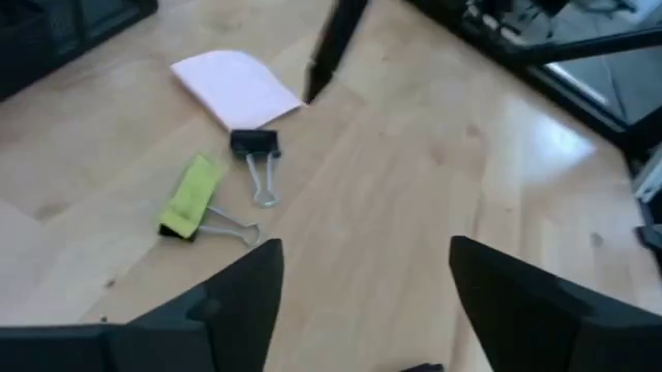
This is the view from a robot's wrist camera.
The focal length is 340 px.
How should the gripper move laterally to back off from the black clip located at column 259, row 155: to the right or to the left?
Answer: Right.
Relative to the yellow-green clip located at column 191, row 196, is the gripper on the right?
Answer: Yes.
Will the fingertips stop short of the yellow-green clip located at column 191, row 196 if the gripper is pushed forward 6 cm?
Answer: Yes.
